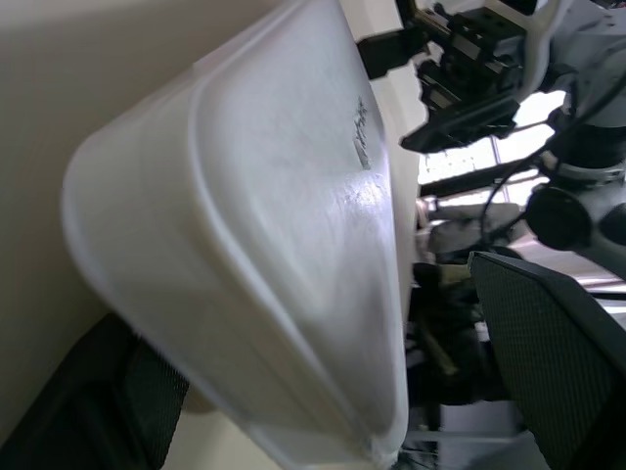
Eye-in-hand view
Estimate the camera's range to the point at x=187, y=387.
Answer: about 7.9 centimetres
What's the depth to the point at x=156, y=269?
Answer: about 5.9 centimetres
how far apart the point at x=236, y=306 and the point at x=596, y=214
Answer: about 38.4 centimetres
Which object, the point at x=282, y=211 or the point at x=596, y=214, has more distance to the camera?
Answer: the point at x=596, y=214
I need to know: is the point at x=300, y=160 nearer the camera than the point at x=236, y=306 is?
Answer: no
